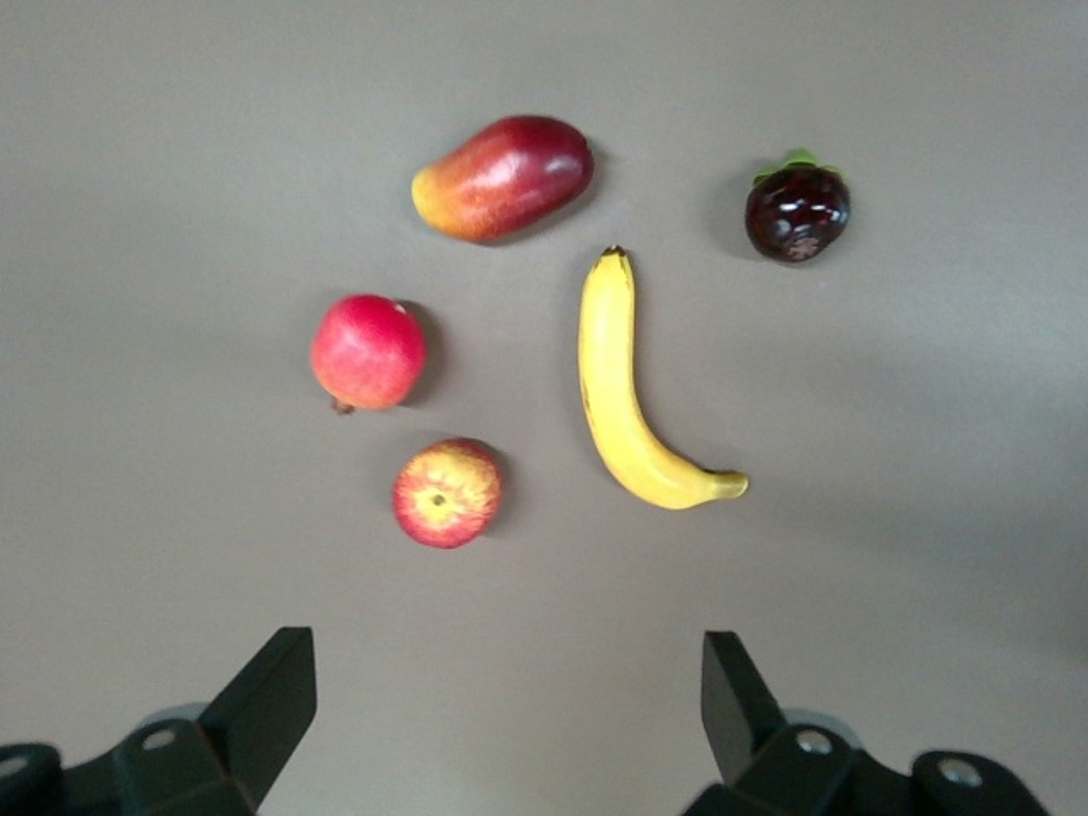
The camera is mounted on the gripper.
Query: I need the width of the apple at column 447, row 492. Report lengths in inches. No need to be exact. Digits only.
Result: 3
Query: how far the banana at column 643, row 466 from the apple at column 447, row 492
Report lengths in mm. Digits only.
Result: 133
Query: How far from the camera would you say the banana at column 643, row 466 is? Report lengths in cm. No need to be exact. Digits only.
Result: 45
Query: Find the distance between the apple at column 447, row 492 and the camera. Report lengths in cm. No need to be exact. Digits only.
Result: 44
